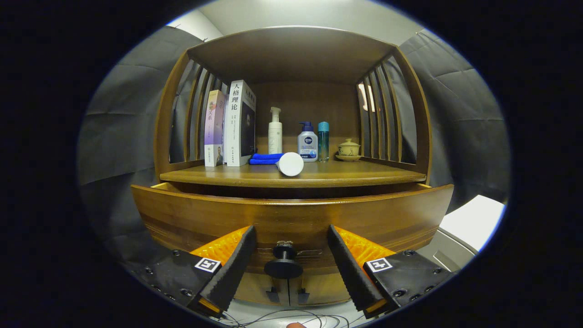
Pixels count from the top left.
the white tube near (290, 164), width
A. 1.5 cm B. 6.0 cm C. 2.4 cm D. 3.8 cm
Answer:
D
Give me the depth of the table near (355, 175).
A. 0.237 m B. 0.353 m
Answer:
A
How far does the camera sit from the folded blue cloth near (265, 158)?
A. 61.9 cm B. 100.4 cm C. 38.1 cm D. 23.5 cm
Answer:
C
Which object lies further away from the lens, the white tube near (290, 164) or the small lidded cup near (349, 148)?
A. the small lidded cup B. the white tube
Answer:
A
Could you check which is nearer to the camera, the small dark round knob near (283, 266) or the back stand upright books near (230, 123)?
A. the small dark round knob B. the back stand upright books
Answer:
A
